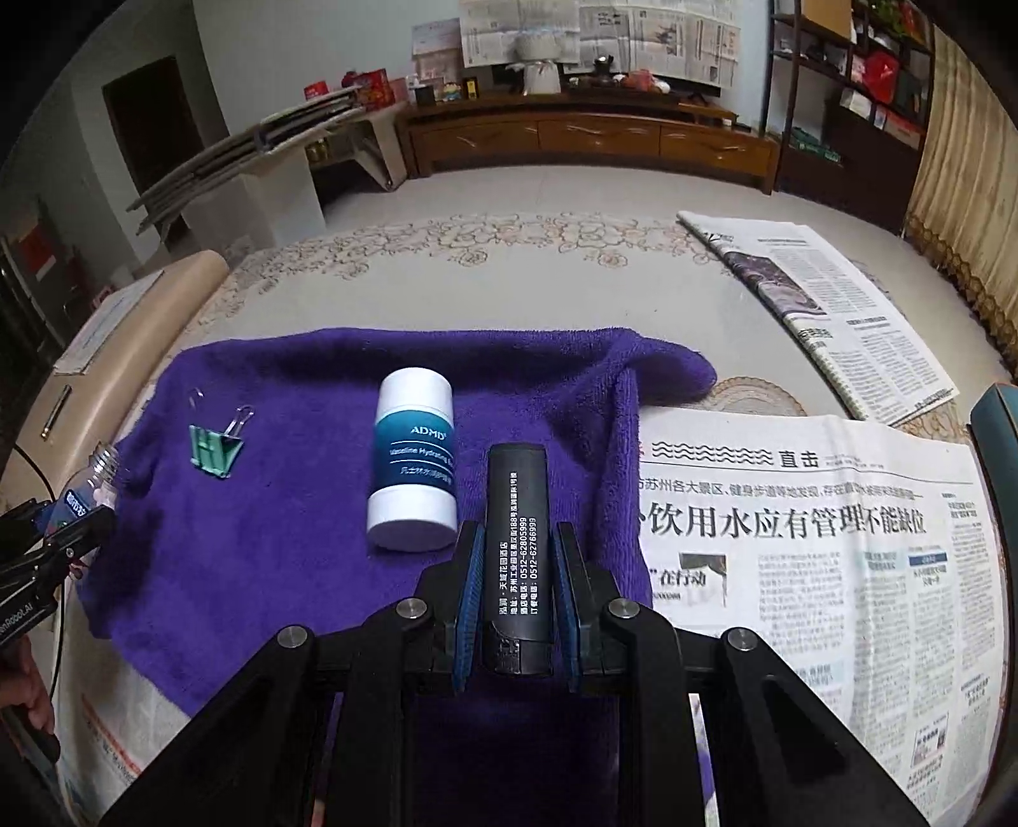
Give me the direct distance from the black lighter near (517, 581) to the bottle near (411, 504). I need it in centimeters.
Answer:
5.2 centimeters.
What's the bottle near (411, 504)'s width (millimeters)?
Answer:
33 millimeters.
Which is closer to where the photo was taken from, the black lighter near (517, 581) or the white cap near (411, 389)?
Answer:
The black lighter.
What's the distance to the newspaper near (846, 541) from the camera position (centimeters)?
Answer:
13.7 centimeters.
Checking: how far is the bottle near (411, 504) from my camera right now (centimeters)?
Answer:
13.5 centimeters.
